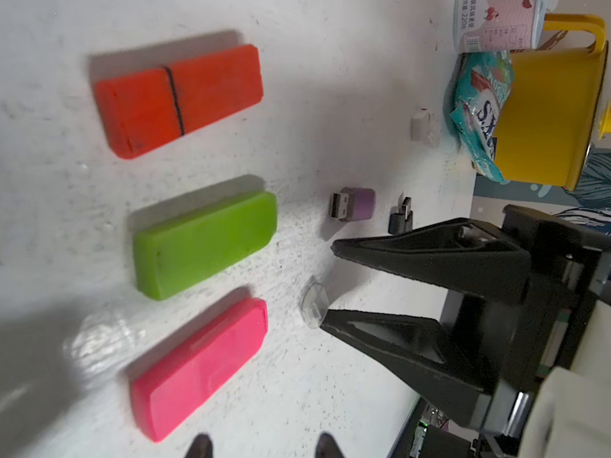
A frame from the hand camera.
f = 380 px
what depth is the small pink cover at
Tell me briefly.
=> The small pink cover appears at a camera distance of 4.5 in.
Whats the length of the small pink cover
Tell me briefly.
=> A ruler laid along the small pink cover would read about 2.2 in.
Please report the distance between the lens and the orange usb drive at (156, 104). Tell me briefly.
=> The orange usb drive at (156, 104) appears at a camera distance of 3.6 in.
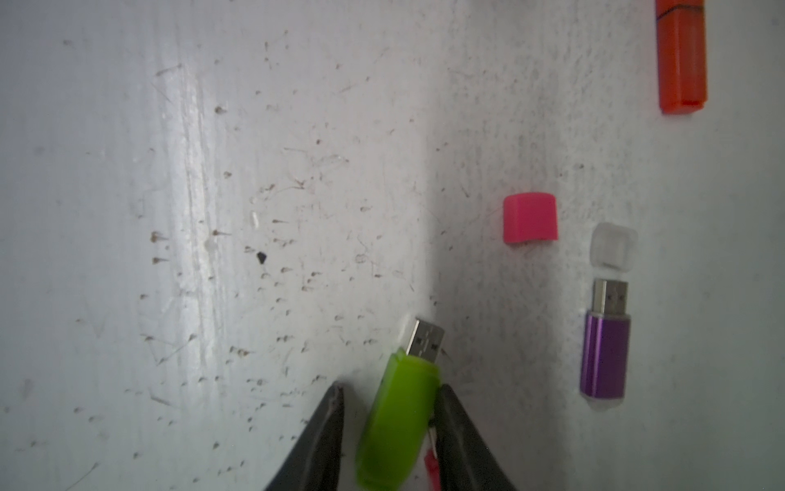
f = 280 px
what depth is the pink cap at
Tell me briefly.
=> The pink cap appears at a camera distance of 4.1 in.
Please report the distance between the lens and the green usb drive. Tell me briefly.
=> The green usb drive appears at a camera distance of 3.6 in.
